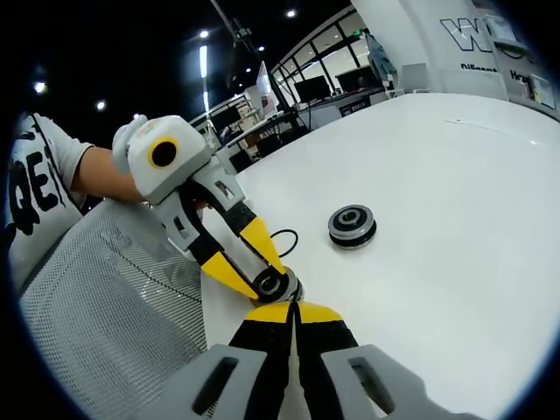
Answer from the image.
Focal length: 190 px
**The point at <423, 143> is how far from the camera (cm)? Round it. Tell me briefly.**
From the viewpoint of this photo, the point at <423, 143> is 23 centimeters away.

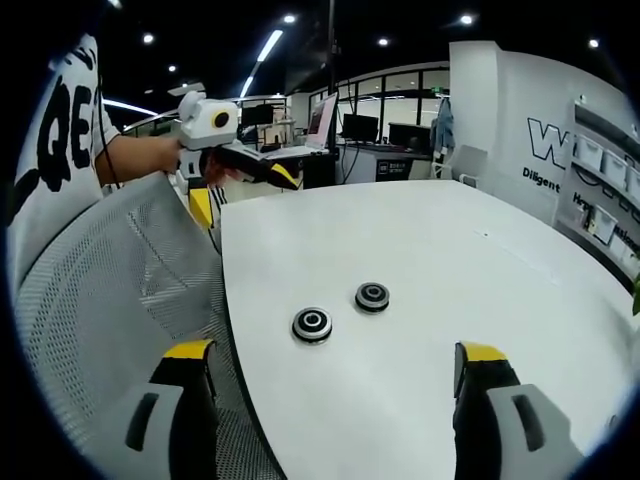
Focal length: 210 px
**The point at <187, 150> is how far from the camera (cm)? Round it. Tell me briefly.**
From the viewpoint of this photo, the point at <187, 150> is 21 centimeters away.

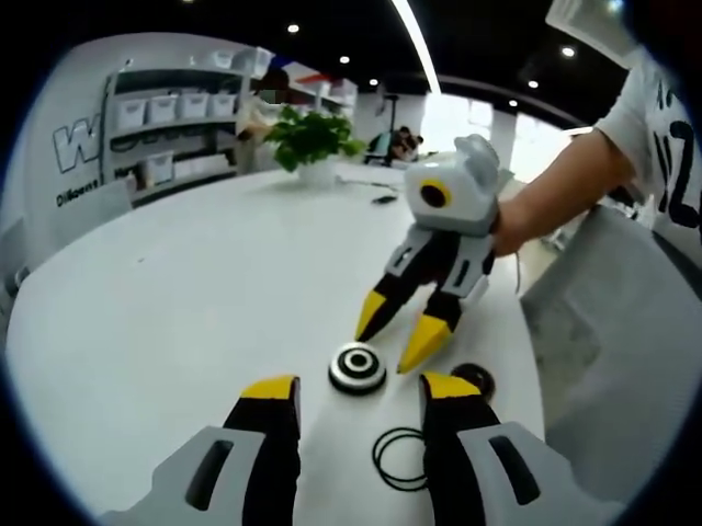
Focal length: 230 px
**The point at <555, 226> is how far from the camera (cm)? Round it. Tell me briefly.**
From the viewpoint of this photo, the point at <555, 226> is 21 centimeters away.

